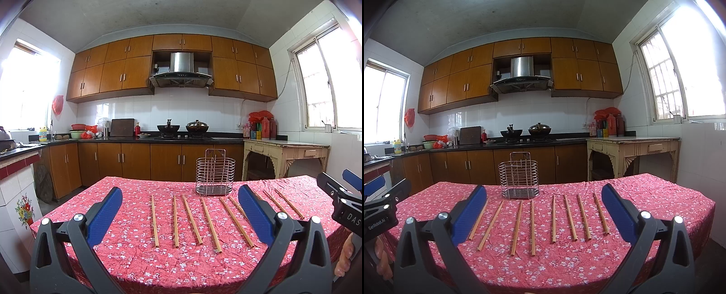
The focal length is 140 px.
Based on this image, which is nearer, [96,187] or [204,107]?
[96,187]

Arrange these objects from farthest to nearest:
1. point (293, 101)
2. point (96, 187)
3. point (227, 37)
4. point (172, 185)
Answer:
point (227, 37)
point (293, 101)
point (172, 185)
point (96, 187)

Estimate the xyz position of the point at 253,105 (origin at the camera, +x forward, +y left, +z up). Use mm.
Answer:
(2130, -1282, 723)

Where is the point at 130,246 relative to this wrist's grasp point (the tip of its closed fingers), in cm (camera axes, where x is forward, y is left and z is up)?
(8.7, 10.2, -16.9)

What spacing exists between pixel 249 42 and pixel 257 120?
4.484ft

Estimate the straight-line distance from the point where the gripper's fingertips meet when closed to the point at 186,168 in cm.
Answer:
153.7

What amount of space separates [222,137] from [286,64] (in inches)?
63.74

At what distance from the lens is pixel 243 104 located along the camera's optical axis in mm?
2129

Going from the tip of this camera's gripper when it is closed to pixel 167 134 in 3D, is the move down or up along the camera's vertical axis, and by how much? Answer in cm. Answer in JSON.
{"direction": "up", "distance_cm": 19.8}

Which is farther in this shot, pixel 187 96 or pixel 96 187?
pixel 187 96

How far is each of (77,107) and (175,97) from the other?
194.7 cm

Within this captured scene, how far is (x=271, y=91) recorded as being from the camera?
5.723 feet

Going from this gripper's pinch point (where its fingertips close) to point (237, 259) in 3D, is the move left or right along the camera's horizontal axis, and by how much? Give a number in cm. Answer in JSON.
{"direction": "right", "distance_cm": 10.9}

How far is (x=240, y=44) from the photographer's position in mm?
1661

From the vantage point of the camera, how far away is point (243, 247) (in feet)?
0.70

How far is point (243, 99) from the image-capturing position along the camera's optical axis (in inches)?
83.46

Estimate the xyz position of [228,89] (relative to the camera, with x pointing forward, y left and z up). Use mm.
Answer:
(1743, -655, 805)

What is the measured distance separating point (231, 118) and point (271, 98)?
779 millimetres

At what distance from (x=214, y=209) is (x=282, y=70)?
228.8cm

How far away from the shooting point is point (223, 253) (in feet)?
0.68

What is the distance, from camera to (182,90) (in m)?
2.11

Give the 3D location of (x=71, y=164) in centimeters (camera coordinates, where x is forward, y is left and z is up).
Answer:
(147.7, 148.5, -24.2)

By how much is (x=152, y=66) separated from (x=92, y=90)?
996 millimetres

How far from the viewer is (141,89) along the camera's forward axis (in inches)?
70.82

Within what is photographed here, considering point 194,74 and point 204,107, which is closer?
point 194,74

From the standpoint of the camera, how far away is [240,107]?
2.13m

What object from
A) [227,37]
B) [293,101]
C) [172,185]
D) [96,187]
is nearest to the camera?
[96,187]
